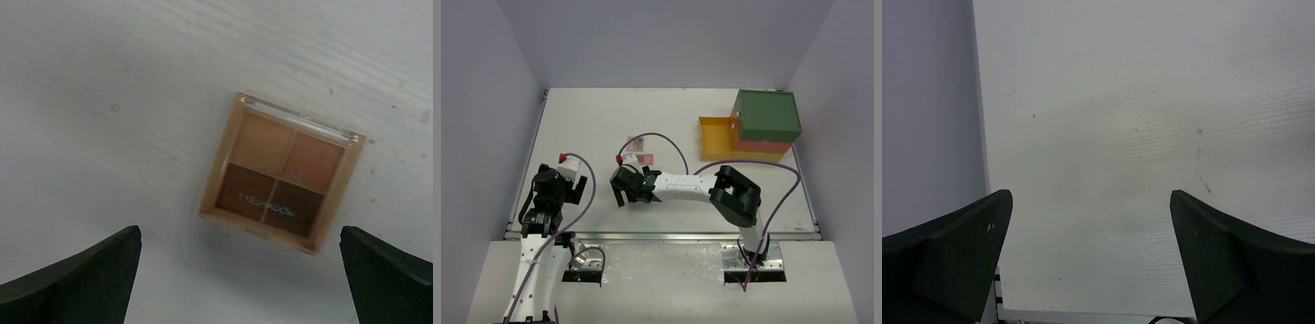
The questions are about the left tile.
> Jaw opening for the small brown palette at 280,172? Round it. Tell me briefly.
I'd put it at 7 centimetres.
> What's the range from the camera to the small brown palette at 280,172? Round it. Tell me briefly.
I'd say 17 centimetres.
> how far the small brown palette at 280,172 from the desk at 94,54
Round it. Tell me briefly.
My estimate is 11 centimetres.
